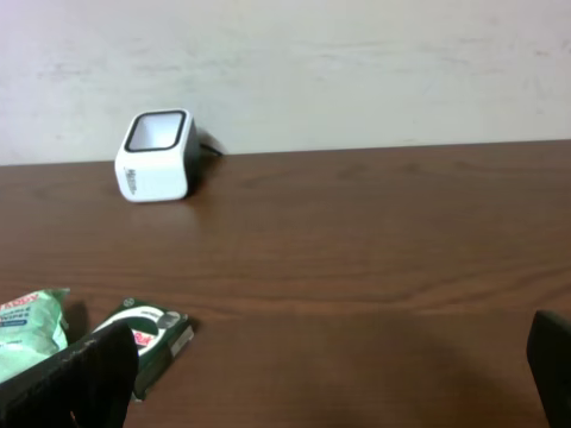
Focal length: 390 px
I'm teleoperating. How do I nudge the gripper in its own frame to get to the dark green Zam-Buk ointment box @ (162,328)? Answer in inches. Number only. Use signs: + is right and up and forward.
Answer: [-4.7, -4.9, 5.9]
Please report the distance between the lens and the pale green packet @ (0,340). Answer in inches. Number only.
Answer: 10.8
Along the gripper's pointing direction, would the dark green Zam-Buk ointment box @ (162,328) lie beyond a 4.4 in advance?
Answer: Yes.
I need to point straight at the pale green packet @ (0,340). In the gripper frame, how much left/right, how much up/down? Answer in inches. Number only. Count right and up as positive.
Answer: [-9.1, -5.0]
